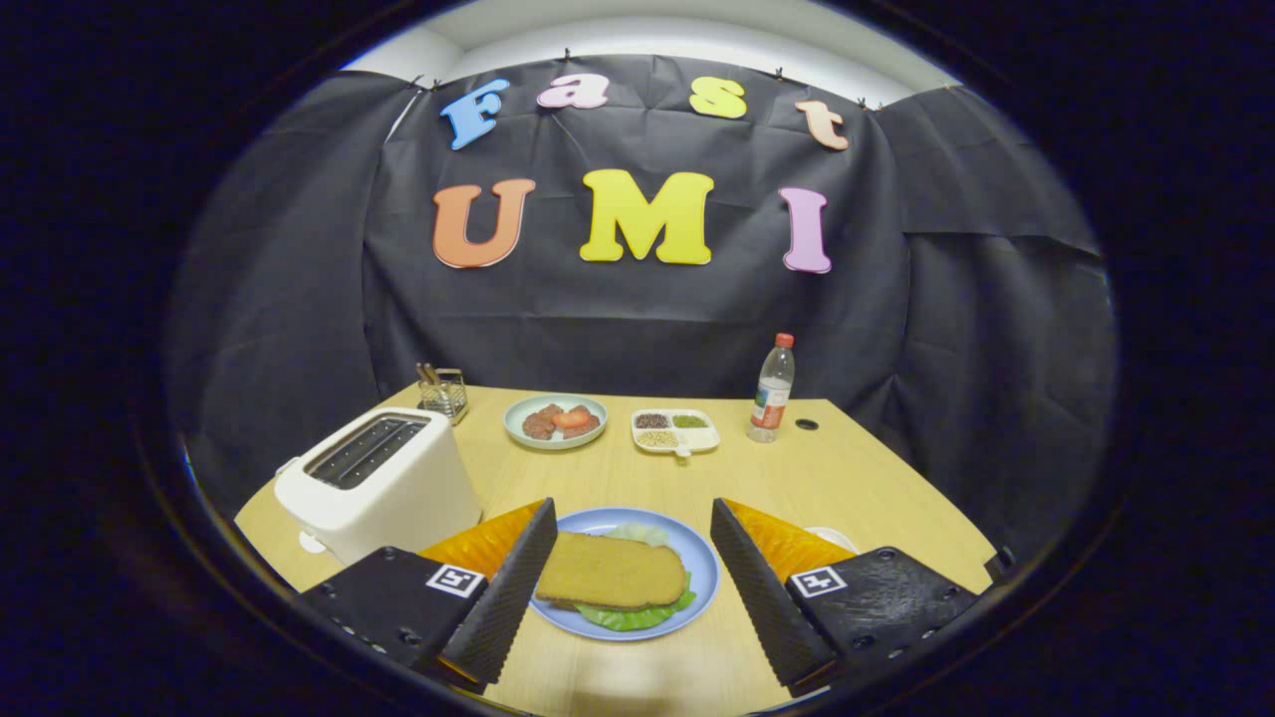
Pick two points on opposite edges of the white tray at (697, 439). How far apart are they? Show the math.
Real size ≈ 16.4 cm
Edge pixels: (632, 432), (717, 432)
Apparent size = 717 - 632 = 85 px
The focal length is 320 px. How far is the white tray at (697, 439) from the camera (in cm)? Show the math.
Distance = focal length · real size / apparent size = 320 · 16.4 / 85 = 61.7 cm
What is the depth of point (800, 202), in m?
0.74
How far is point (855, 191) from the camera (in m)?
0.71
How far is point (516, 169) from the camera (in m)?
0.69
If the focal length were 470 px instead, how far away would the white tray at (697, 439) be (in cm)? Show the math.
Distance = focal length · real size / apparent size = 470 · 16.4 / 85 = 90.7 cm
